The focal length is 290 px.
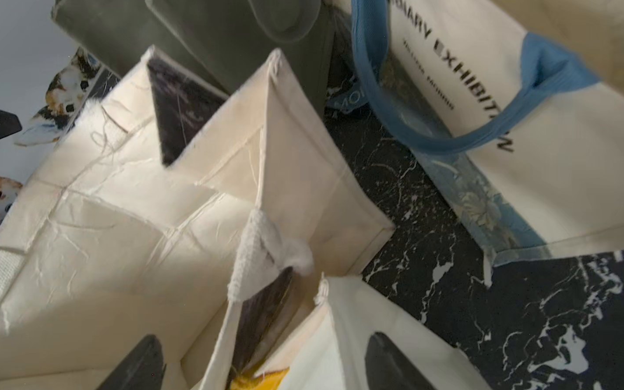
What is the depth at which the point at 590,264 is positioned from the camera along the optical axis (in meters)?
0.353

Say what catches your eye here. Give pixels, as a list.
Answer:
- white bag (334, 370)

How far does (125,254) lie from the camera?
0.268 metres

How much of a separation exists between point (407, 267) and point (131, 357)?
13.50 inches

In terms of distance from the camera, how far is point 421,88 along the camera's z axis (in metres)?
0.303

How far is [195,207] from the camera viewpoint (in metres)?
0.273

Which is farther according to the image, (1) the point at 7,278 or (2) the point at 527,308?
(2) the point at 527,308

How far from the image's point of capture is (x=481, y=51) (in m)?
0.195

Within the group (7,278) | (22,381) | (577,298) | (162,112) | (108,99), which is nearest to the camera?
(162,112)

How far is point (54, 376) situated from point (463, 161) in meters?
0.457

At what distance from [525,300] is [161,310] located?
1.316 ft

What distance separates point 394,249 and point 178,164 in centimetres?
30.6

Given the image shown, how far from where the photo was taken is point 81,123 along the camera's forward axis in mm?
183

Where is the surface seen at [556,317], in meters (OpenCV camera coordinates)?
(0.243, 0.115, 0.348)

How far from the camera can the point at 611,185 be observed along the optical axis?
0.642 feet

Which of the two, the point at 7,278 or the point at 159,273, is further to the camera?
the point at 159,273

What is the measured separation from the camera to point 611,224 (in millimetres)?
209

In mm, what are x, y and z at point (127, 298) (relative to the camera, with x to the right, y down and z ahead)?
(-198, 103, 292)
